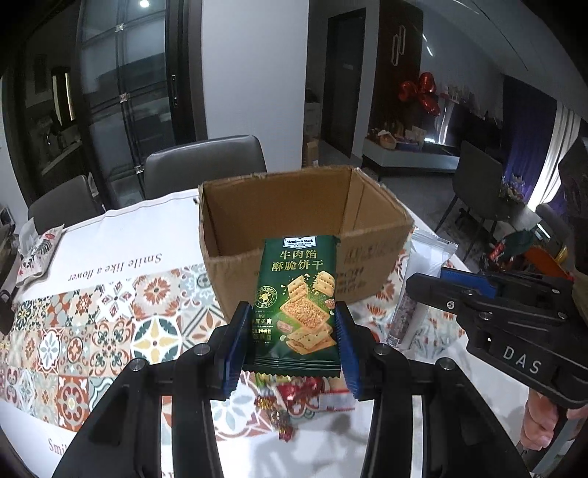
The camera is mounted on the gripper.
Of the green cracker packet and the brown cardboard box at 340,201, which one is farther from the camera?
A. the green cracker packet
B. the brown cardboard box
B
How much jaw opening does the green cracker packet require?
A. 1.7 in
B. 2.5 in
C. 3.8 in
A
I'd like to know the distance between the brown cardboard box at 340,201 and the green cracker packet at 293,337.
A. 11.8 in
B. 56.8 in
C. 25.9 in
A
